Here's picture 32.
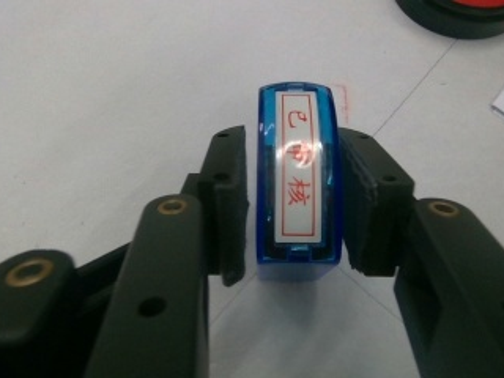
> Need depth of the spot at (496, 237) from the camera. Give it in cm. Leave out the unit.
12.5
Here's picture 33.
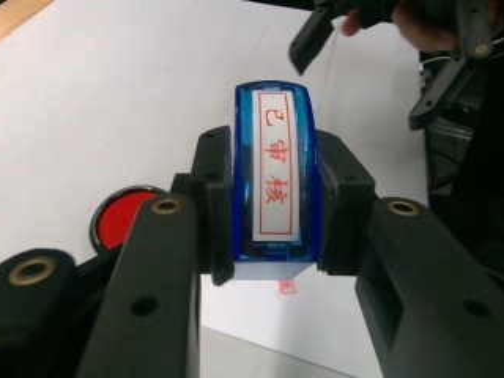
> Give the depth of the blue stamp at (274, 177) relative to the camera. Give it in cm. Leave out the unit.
9.7
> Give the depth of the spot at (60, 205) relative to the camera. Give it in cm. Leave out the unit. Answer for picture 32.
13.8
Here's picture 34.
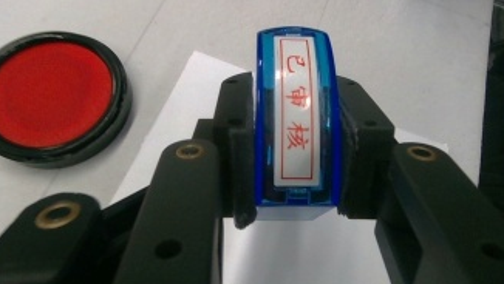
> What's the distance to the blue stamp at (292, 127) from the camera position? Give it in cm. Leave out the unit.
9.1
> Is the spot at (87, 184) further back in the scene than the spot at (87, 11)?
No
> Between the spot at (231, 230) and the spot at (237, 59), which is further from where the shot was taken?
spot at (237, 59)
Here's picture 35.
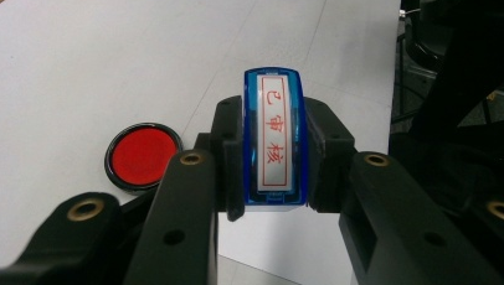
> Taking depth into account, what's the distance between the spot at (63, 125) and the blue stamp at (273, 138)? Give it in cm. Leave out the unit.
25.2
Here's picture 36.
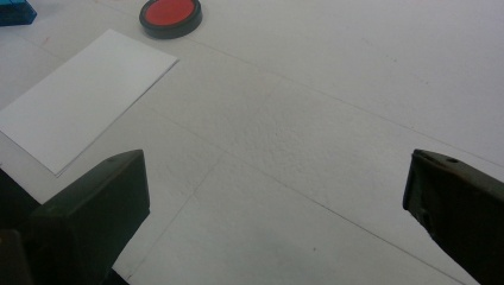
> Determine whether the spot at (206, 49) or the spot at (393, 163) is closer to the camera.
spot at (393, 163)
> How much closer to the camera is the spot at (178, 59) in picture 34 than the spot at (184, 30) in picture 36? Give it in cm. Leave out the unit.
9.0
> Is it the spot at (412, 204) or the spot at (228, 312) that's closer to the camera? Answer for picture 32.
spot at (412, 204)
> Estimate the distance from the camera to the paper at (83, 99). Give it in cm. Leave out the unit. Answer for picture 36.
24.1
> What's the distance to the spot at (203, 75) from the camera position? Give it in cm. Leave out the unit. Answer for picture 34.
18.3
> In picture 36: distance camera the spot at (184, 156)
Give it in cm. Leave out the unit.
20.4
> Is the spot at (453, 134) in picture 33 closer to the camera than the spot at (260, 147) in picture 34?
No
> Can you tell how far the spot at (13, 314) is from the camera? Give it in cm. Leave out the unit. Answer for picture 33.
5.0
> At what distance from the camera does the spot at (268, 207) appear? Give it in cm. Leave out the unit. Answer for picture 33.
9.5
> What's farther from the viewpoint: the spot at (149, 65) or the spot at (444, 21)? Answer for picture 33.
spot at (149, 65)
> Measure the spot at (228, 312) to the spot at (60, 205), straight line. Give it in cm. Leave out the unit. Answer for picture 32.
7.9
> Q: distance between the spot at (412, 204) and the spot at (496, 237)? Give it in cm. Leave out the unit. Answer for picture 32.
7.4
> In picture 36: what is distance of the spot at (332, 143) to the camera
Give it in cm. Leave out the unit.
20.1
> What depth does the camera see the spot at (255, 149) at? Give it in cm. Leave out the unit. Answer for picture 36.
20.4
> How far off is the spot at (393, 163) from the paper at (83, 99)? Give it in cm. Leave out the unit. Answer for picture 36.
27.4
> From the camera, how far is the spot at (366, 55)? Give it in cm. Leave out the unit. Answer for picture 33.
42.7
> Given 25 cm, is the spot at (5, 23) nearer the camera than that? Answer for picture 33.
No
